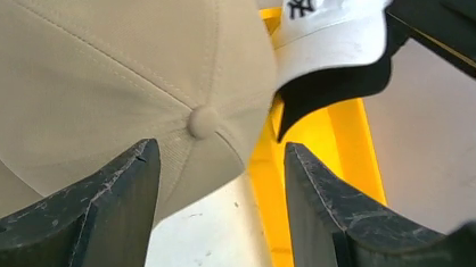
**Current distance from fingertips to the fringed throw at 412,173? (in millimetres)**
not in this picture

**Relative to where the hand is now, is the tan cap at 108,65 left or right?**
left

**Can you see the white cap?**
yep

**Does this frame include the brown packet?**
nope

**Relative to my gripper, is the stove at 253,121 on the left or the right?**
not found

